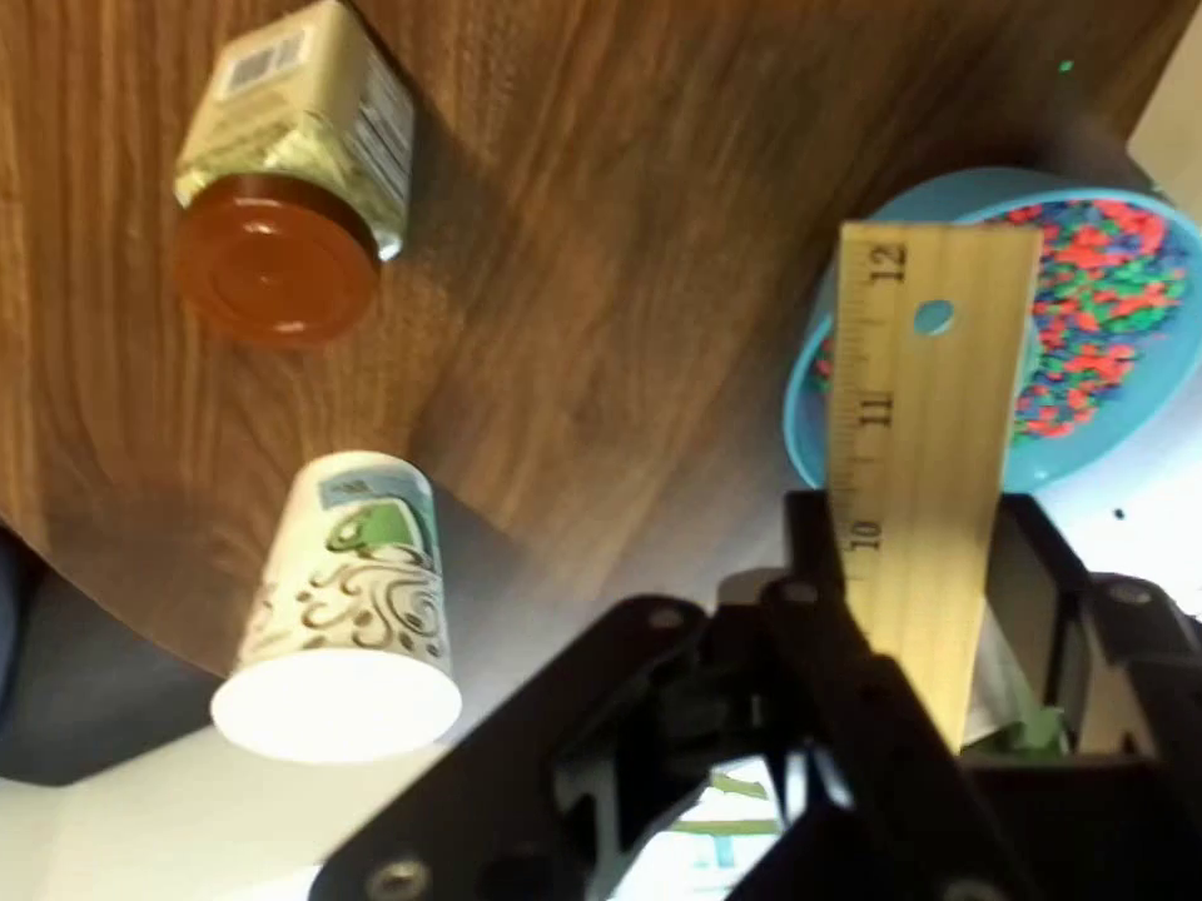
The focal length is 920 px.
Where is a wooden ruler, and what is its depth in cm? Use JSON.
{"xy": [937, 279], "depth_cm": 14.4}
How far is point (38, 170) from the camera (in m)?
0.30
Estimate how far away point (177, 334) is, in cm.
35.3
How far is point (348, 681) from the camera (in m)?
0.34
